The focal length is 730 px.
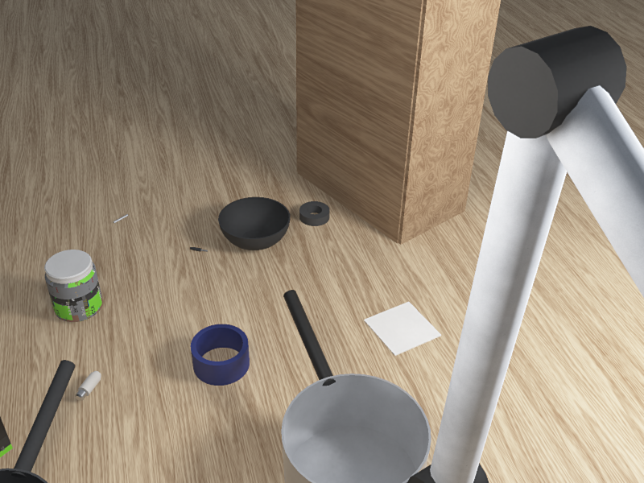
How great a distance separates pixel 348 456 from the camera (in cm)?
107.7

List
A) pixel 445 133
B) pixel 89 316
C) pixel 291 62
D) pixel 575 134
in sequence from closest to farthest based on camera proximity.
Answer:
1. pixel 575 134
2. pixel 89 316
3. pixel 445 133
4. pixel 291 62

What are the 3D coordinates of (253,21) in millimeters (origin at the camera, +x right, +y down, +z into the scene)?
(-227, -726, 2414)

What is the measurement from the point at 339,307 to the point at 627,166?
2.862 feet

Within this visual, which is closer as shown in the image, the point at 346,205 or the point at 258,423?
the point at 258,423

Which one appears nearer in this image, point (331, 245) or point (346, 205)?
point (331, 245)

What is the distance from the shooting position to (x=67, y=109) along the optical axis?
1.911m

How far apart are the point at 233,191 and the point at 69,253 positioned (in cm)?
44.2

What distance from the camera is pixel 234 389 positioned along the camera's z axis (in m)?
1.179

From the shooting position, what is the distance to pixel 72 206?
5.151ft

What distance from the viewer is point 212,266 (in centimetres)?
142.2

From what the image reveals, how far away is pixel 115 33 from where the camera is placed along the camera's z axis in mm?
2314

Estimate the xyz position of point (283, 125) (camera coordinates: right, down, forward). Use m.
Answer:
(-0.098, -0.297, 1.867)

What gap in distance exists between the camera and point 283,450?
37.93 inches

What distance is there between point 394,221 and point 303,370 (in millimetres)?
399

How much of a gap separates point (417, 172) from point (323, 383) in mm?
515

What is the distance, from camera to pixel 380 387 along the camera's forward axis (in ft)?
3.473
